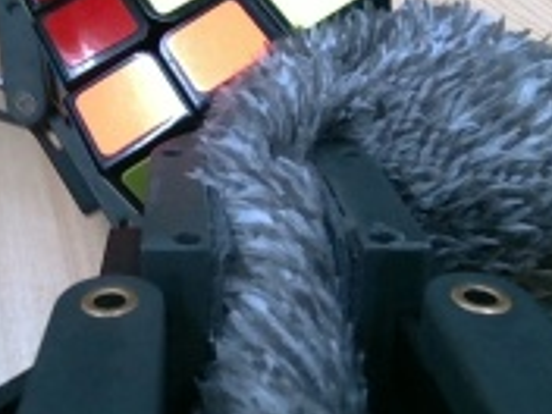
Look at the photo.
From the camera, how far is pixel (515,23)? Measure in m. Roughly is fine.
About 0.32 meters from the camera.

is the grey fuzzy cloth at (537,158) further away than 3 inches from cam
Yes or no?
Yes.

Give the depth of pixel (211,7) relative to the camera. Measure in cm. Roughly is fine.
16 centimeters.

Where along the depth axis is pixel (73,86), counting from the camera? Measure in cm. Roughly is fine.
Depth: 15 centimeters.

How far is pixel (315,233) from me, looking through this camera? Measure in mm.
Maybe 83 millimeters.

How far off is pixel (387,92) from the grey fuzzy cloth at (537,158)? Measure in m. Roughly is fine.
Roughly 0.02 meters.

